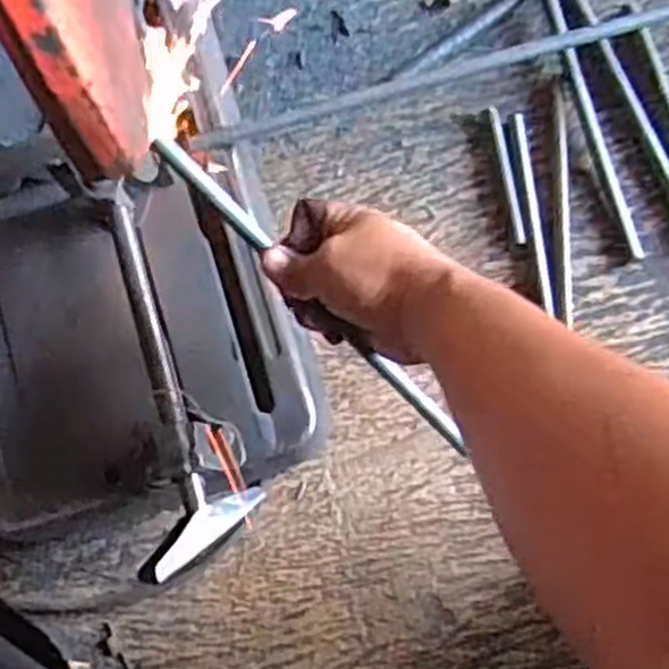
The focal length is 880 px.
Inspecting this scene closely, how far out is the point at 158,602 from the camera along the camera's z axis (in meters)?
0.650

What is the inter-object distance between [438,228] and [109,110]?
1.367 feet

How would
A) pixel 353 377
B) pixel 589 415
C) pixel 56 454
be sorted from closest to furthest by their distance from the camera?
1. pixel 589 415
2. pixel 56 454
3. pixel 353 377

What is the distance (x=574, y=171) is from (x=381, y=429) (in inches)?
9.72

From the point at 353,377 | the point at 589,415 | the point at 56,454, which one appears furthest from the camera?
the point at 353,377

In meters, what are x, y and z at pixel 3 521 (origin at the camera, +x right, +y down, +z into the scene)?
(-0.233, 0.131, 0.598)

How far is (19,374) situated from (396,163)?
33.3 centimetres

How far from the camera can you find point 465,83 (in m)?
0.715

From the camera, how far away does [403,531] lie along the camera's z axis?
2.144ft

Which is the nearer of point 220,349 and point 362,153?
point 220,349

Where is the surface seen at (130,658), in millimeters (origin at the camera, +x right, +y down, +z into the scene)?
(-154, 245, 642)

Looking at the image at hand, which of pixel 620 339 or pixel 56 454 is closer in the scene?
pixel 56 454

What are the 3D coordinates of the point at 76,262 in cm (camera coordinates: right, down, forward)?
(-18.9, -5.2, 63.5)

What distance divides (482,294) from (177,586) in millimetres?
371

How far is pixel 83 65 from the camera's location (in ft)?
0.969

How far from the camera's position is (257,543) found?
65.6cm

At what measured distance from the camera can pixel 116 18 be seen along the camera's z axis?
33.9 cm

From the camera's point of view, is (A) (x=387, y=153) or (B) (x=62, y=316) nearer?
(B) (x=62, y=316)

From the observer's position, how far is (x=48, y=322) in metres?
0.632

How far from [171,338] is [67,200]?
0.129 meters

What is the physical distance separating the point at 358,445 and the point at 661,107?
343mm

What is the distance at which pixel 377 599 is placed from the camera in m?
0.644

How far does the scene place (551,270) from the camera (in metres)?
0.675
